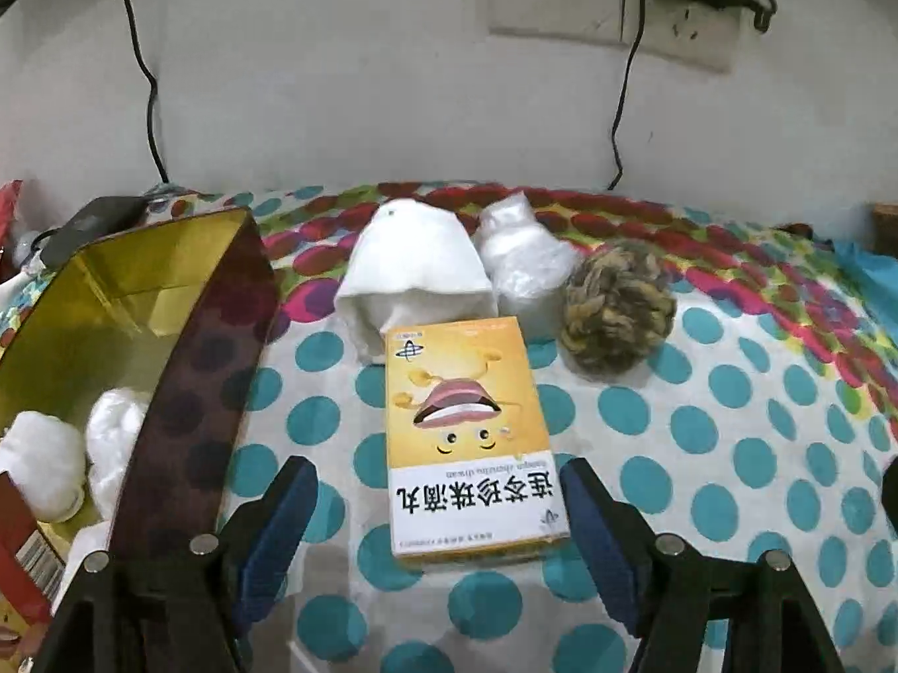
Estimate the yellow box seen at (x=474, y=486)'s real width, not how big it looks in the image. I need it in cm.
About 5.1 centimeters.
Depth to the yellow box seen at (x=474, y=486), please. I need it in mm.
About 114 millimeters.
